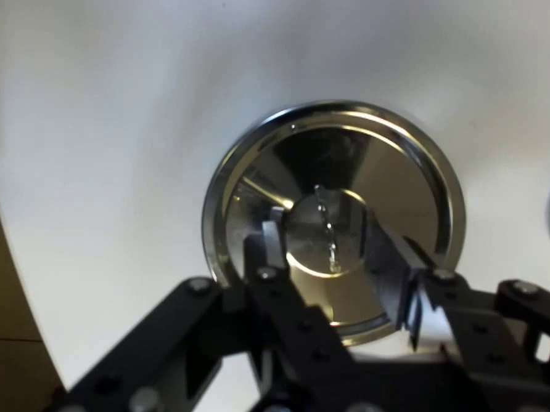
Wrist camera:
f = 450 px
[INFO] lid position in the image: (350, 220)
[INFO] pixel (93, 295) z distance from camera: 0.190 meters
